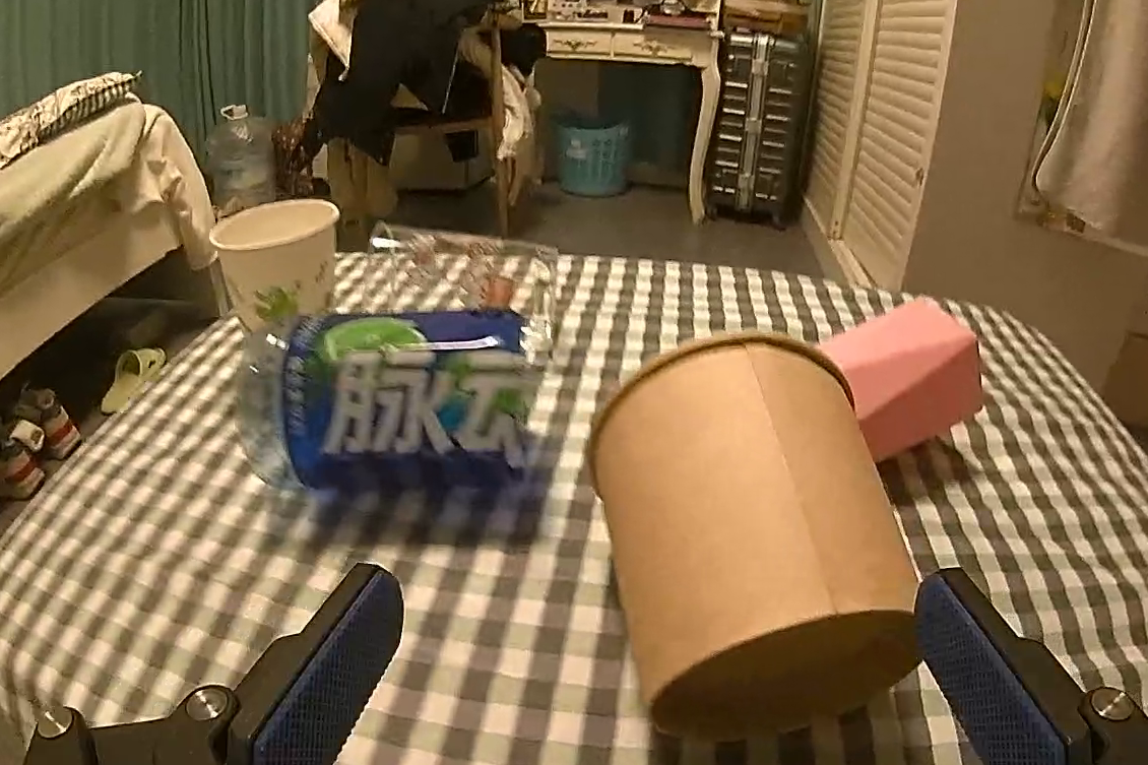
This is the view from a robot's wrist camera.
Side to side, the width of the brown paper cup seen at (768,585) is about 0.069 m.
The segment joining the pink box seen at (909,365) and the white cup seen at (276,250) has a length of 0.286 m.
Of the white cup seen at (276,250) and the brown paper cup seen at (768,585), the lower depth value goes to the brown paper cup.
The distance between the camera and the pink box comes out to 0.241 m.
